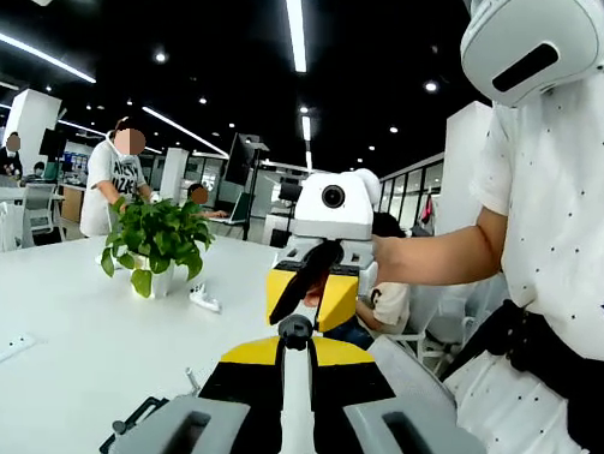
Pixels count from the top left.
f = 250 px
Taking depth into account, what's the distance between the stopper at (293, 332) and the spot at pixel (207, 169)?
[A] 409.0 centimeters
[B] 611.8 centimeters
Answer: B
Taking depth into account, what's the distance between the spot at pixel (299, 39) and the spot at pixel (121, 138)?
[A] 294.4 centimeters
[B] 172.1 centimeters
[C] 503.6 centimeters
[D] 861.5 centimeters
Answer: B
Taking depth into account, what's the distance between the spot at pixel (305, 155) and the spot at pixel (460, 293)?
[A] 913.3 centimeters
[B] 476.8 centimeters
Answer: B
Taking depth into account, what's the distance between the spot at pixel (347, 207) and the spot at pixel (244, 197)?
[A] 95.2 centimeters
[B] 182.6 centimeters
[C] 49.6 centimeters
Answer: B
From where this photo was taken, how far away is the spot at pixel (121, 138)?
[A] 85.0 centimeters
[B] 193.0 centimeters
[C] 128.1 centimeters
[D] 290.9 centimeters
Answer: C
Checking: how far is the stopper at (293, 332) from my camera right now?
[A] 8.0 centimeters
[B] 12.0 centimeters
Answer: B
